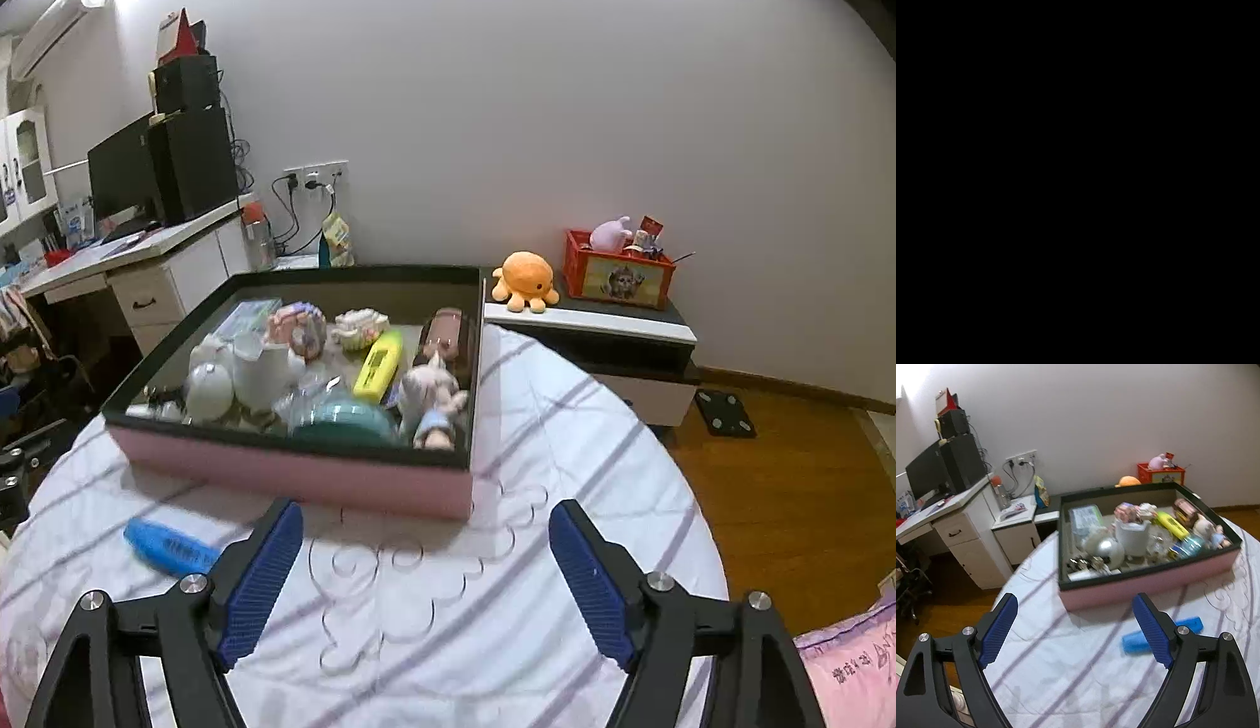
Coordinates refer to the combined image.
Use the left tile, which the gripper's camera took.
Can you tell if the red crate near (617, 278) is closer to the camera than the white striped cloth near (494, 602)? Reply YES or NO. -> NO
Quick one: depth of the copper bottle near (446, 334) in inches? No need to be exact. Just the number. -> 11
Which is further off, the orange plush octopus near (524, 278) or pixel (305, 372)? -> orange plush octopus near (524, 278)
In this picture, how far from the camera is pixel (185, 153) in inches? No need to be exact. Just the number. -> 34
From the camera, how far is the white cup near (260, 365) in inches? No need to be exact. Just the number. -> 10
